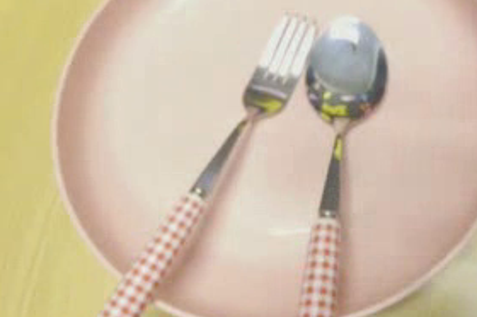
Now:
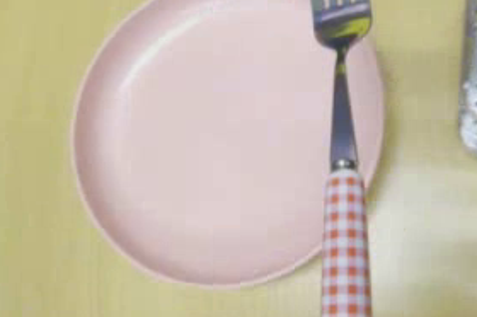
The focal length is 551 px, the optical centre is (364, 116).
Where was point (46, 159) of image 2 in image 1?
[18, 88]
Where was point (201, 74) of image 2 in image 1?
[259, 26]
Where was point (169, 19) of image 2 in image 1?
out of view
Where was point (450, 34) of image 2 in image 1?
out of view
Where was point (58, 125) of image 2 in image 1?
[48, 50]
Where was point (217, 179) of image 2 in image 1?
[239, 164]
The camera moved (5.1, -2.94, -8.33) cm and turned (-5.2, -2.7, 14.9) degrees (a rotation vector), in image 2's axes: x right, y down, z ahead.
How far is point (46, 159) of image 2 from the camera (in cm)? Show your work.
Match in image 1: (18, 88)
Lens distortion: too large to triangulate
Depth by eye ≈ 35.5 cm
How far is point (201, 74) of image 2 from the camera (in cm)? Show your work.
Match in image 1: (259, 26)
Lens distortion: too large to triangulate
Depth by eye ≈ 34.3 cm
